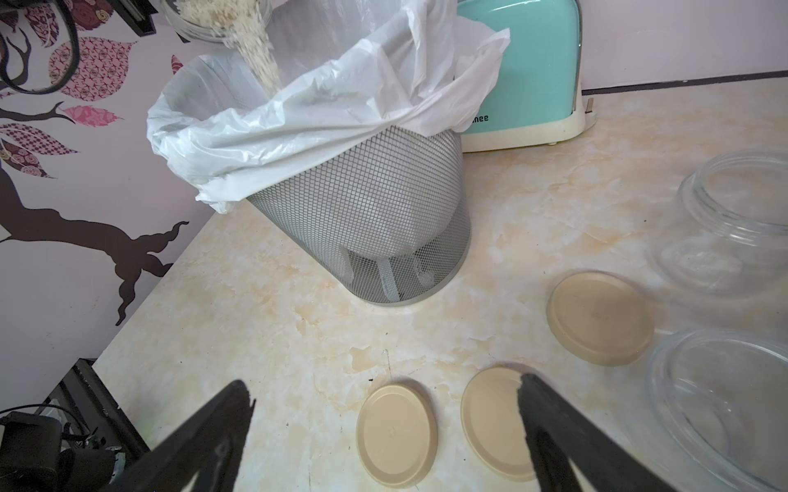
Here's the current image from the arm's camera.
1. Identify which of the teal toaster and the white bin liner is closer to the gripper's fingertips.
the white bin liner
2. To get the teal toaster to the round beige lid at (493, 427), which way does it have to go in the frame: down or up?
down
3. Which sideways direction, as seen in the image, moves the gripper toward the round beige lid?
right
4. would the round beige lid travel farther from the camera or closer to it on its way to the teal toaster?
farther
